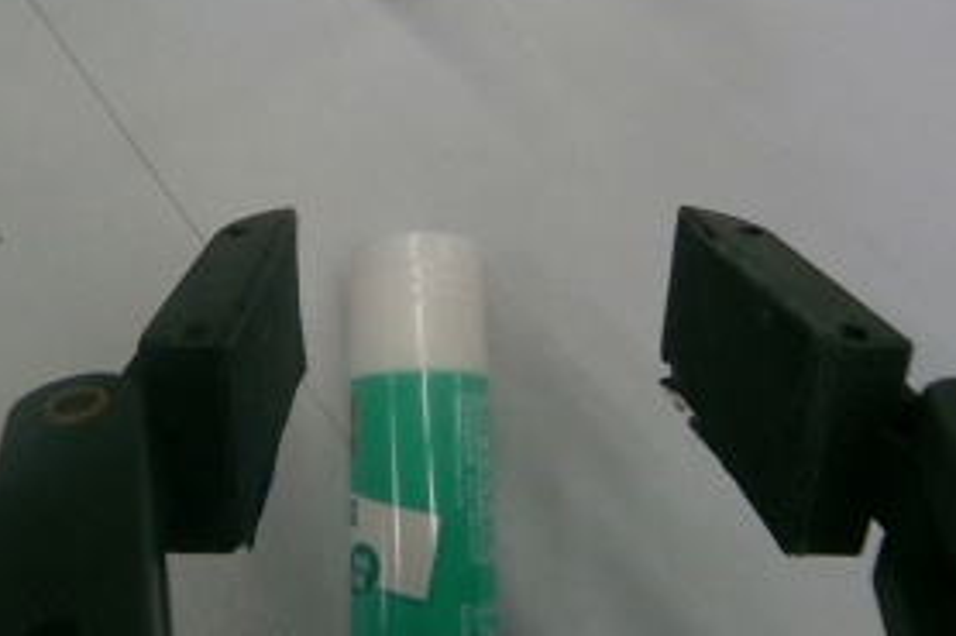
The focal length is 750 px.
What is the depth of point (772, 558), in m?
0.136
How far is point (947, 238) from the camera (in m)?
0.154
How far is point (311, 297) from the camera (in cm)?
15.9
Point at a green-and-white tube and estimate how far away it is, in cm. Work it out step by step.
Pixel: (421, 507)
Endpoints: (355, 434), (486, 434)
Size in the image = 486 - 355 = 131 px
Real size ~ 2.2 cm
Depth = focal length * real size / size in the image = 750 * 2.2 / 131 = 12.6 cm
